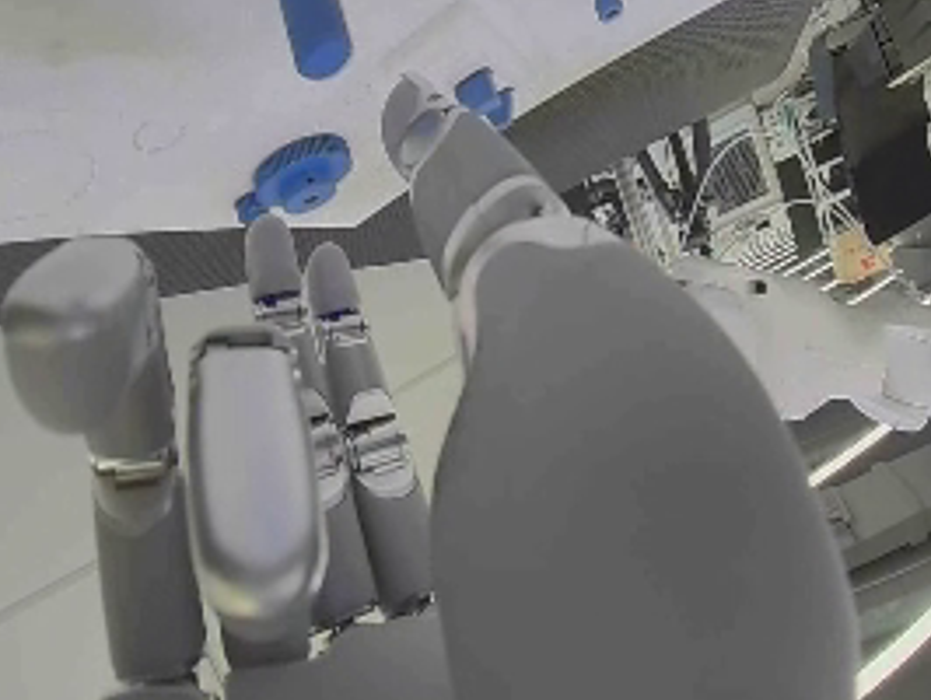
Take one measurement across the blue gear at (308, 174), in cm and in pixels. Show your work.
Actual size ~ 6.2 cm
Edges: (248, 189), (350, 164)
Size in the image = sqrt((350 - 248)**2 + (189 - 164)**2) = 105 px
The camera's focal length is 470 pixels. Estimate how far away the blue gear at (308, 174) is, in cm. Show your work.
Depth = focal length * actual size / size in the image = 470 * 6.2 / 105 = 27.8 cm
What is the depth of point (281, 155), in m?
0.25
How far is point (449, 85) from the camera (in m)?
0.26
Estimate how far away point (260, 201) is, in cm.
26.4
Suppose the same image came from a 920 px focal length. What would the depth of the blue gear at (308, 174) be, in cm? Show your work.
Depth = focal length * actual size / size in the image = 920 * 6.2 / 105 = 54.3 cm
